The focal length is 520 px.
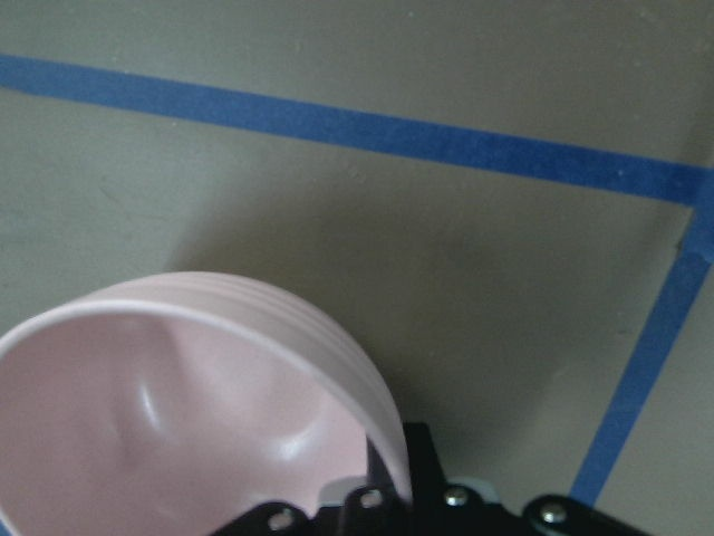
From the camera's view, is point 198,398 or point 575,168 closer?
point 575,168

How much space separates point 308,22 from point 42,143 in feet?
0.29

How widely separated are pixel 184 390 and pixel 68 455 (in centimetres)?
3.8

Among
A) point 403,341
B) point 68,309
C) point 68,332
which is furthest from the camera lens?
point 403,341

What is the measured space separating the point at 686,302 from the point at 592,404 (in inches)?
1.65

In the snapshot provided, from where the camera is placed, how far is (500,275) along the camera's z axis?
0.15 metres

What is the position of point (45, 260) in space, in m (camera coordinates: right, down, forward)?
(-0.103, -0.003, 0.170)

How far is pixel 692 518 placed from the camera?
0.17m

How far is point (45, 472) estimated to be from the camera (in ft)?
0.48

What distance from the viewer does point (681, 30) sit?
0.380ft

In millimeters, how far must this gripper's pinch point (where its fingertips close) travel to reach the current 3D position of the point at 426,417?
18

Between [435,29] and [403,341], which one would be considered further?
[403,341]

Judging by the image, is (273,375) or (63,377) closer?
(63,377)

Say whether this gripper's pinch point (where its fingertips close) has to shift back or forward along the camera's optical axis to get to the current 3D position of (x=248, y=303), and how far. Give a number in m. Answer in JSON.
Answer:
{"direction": "back", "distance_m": 0.039}

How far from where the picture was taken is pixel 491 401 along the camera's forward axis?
16.6 centimetres

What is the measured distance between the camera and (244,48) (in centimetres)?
13.2

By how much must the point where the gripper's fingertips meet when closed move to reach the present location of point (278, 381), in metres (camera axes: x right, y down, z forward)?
(-0.039, -0.021, 0.013)

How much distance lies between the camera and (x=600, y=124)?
0.416 feet

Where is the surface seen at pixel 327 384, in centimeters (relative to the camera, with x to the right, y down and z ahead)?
(-0.7, 2.5, 11.4)

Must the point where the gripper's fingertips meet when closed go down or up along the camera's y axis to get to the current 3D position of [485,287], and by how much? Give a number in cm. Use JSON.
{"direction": "up", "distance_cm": 5.3}

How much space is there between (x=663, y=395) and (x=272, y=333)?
12.1 centimetres

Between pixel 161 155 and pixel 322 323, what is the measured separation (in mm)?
67

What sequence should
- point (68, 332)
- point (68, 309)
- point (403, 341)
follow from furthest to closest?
point (403, 341) → point (68, 332) → point (68, 309)

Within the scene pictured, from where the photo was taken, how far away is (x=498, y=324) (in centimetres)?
15.4

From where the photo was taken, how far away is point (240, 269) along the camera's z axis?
0.523 feet

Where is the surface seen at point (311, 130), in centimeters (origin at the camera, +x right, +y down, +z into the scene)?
(-1.2, -3.7, 13.8)
